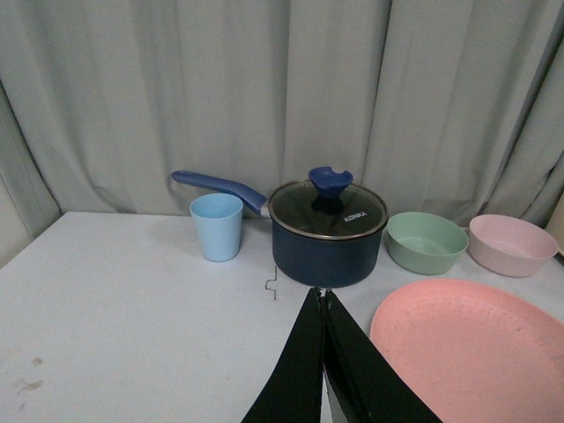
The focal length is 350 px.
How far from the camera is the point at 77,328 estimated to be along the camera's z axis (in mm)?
425

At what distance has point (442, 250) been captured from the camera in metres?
0.559

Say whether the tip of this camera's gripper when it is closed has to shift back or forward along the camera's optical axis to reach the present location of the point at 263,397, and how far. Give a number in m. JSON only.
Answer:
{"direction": "back", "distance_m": 0.039}

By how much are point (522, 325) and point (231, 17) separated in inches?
20.47

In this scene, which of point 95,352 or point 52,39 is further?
point 52,39

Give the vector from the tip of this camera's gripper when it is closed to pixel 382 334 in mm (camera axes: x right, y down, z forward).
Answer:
(104, 111, 292)

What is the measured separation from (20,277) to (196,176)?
28.8 centimetres

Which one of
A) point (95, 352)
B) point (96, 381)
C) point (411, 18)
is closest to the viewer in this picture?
point (96, 381)

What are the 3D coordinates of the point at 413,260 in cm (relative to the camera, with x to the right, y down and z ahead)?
(19.1, 6.3, 50.9)

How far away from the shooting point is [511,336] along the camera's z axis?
40.8cm

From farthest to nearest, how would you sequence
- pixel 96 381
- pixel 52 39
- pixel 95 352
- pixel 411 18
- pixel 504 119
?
1. pixel 504 119
2. pixel 52 39
3. pixel 411 18
4. pixel 95 352
5. pixel 96 381

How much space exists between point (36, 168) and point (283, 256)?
43.9 cm

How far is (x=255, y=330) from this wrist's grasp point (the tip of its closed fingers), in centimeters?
34.6

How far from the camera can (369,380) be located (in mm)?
66

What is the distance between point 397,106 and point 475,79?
4.49 inches

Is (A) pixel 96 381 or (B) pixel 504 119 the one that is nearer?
(A) pixel 96 381

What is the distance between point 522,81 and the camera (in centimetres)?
47.6

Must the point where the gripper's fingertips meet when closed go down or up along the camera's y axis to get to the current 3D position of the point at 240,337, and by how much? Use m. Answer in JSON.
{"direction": "down", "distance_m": 0.121}

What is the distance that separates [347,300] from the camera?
0.472 metres

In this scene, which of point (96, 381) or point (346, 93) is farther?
point (346, 93)

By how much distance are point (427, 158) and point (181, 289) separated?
415mm

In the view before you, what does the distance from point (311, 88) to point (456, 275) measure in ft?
1.136

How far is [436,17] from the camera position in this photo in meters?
0.431

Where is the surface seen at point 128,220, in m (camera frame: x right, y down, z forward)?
(-0.274, 0.007, 0.625)

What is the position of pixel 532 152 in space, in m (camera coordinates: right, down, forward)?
(0.382, -0.097, 0.530)

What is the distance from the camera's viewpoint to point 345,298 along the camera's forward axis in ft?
1.561

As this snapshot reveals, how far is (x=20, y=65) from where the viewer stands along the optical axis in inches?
18.87
